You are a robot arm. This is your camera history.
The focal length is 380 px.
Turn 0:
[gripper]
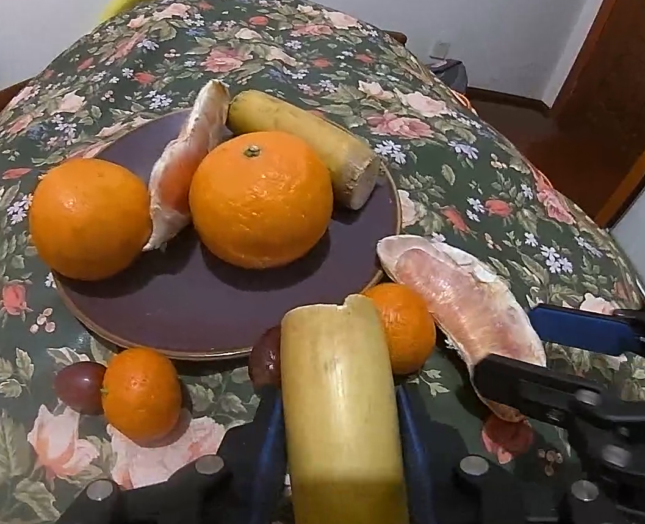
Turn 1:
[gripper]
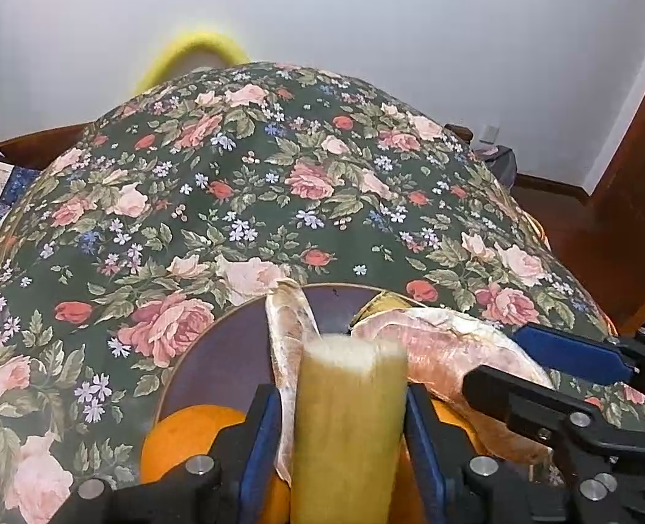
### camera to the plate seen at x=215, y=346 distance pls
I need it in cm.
Around 19.1cm.

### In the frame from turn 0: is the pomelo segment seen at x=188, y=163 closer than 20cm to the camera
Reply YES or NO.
YES

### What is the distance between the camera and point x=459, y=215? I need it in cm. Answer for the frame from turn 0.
23.6cm.

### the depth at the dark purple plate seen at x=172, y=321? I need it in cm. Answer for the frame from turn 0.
Around 15.7cm.

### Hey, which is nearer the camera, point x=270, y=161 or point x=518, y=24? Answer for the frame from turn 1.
That would be point x=270, y=161.

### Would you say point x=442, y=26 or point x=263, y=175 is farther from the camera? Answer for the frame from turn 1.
My answer is point x=442, y=26.

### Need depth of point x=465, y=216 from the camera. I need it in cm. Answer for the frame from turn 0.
Its depth is about 23.9cm.

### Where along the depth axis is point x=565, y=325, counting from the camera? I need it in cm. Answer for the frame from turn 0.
The depth is 14.9cm.

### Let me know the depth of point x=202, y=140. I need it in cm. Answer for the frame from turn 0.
Somewhere near 18.2cm.

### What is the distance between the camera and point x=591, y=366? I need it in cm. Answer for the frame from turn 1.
That's 12.9cm.

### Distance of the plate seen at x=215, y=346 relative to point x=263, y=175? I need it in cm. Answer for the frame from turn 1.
Just about 22.7cm.

